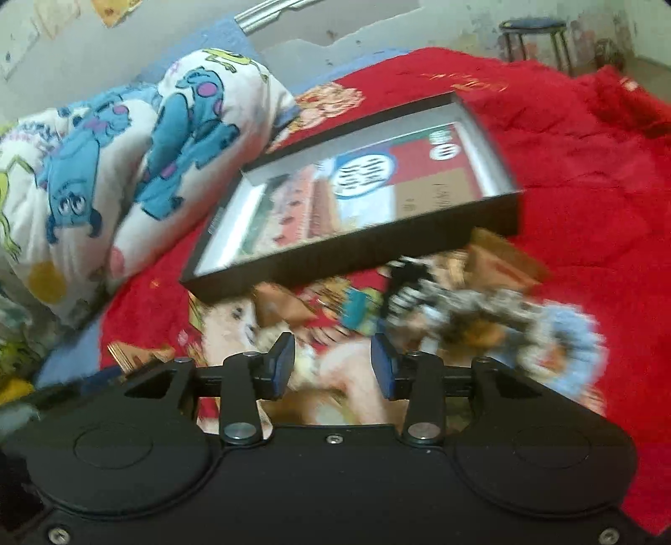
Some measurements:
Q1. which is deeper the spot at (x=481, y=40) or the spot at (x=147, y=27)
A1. the spot at (x=481, y=40)

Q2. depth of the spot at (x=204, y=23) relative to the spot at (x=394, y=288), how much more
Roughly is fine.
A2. 64 cm

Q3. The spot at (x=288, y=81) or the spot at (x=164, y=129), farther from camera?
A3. the spot at (x=288, y=81)

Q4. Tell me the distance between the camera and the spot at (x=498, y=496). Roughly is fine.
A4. 3 cm

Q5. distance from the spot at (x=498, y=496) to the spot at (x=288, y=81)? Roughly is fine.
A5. 130 cm

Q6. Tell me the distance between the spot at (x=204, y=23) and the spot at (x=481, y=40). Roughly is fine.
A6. 121 cm

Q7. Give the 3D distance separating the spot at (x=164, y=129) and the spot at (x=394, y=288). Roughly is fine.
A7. 44 cm

